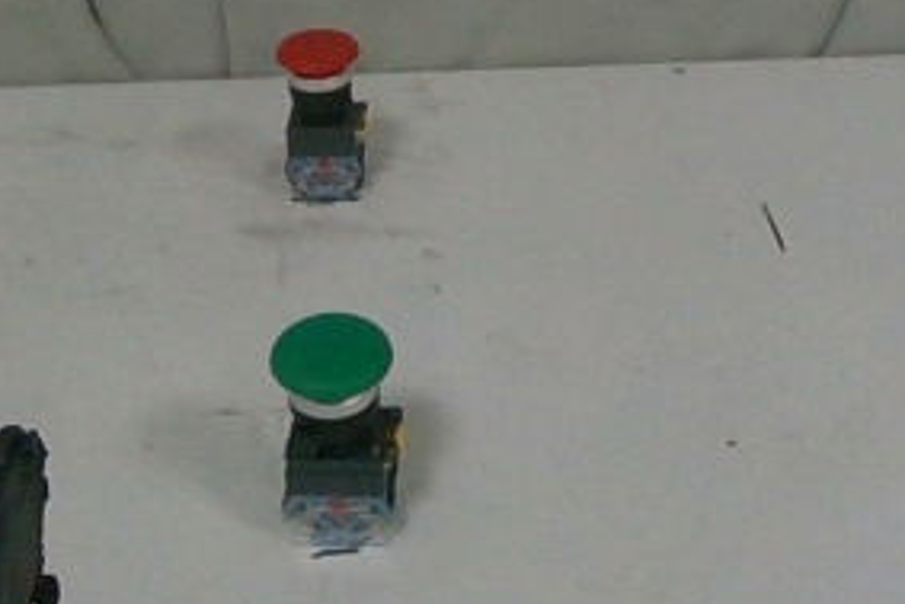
Input: Wider than 20 millimetres? I mean the round cap at (334, 356).
A) Yes
B) No
Output: A) Yes
